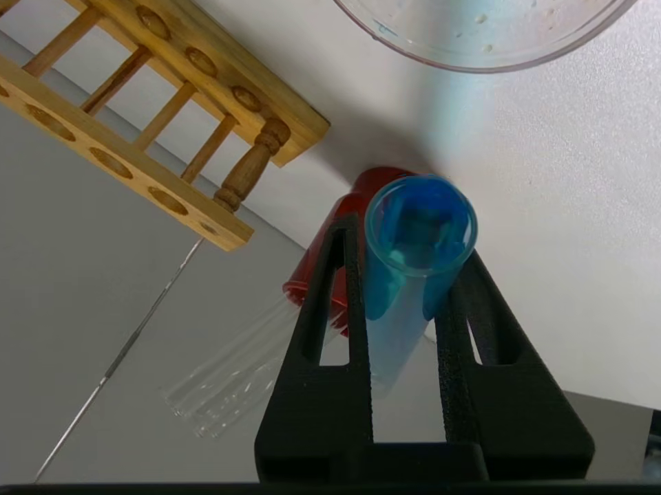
Judging by depth only, is point [627, 286] nearer to the viewer than point [538, 291]? Answer yes or no. Answer: Yes.
What depth does the camera see point [605, 266] at (centimetres)? No need to be exact. Tell me briefly. Answer: From where the picture was taken, point [605, 266] is about 24 centimetres away.
Need depth of point [634, 373] from the camera. I need it in centimetres. No need to be exact. Tell me briefly. Answer: From the lens, point [634, 373] is about 34 centimetres away.
distance from camera to point [538, 289] (centimetres)? No need to be exact. Tell me briefly. Answer: Seen from the camera, point [538, 289] lies at a depth of 30 centimetres.
